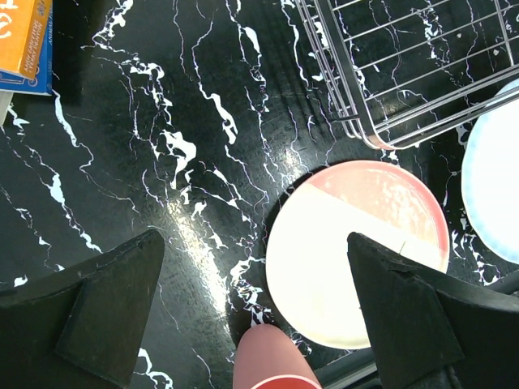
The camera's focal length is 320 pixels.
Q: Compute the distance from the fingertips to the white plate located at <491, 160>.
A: approx. 0.310 meters
